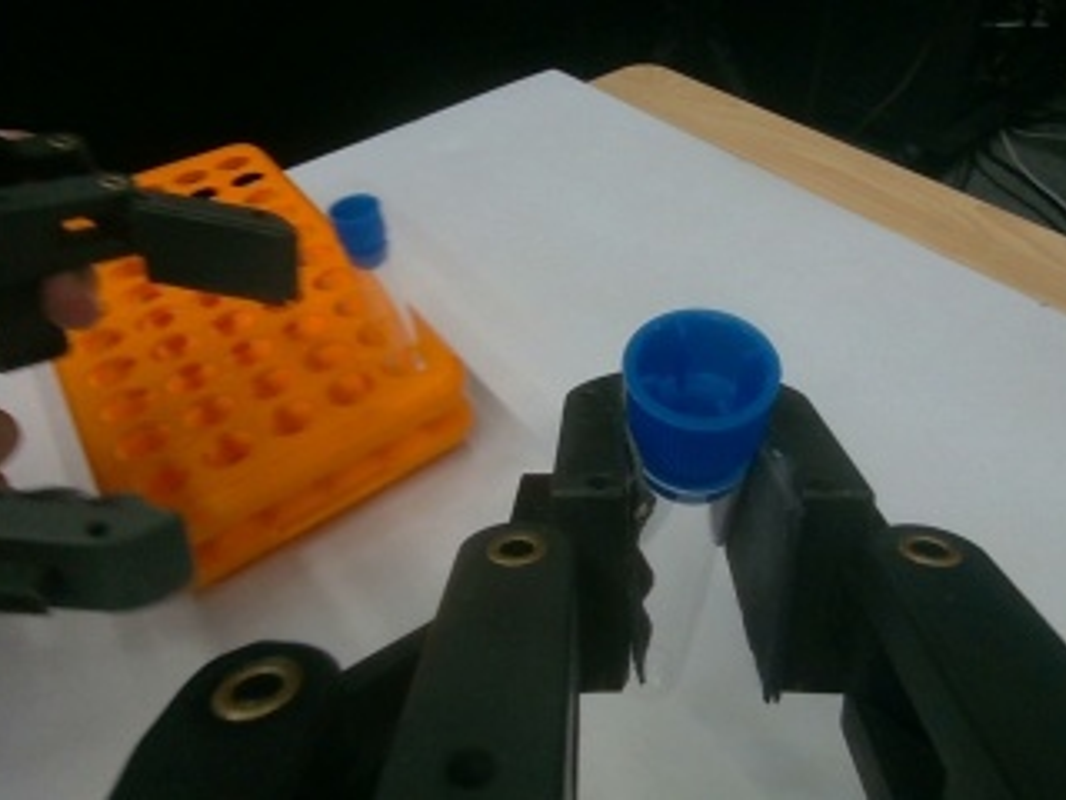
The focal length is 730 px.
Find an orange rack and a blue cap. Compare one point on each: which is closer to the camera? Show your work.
Orange rack: at (258, 408), depth ≈ 25.9 cm
Blue cap: at (701, 358), depth ≈ 8.9 cm
Compare the depths: 8.9 < 25.9
Closer: blue cap
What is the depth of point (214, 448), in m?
0.248
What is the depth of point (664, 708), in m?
0.228
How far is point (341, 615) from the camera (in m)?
0.255
